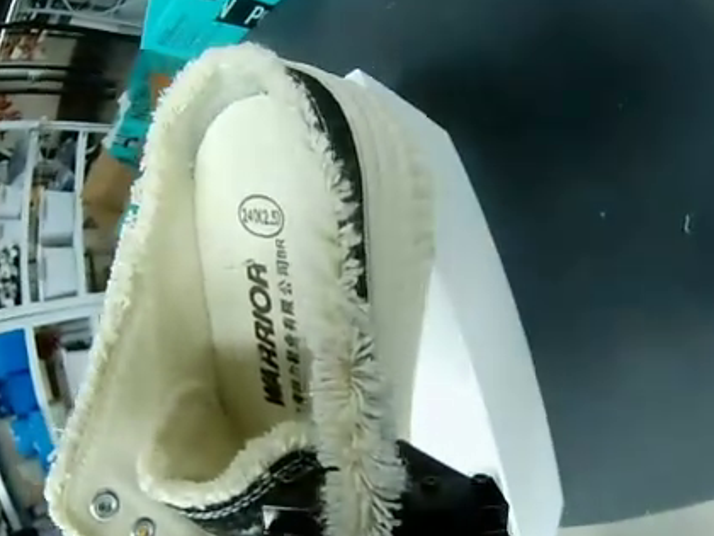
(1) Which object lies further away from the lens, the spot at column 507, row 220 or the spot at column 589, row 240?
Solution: The farther one is the spot at column 507, row 220.
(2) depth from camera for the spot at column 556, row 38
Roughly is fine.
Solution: Roughly 24 centimetres from the viewpoint.
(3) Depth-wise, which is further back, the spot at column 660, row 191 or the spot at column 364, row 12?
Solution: That would be the spot at column 364, row 12.
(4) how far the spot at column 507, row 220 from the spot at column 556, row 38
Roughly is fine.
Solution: roughly 19 centimetres
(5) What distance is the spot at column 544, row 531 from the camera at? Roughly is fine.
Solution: 19 centimetres, roughly.
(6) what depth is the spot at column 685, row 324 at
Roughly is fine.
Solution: I'd say 19 centimetres.
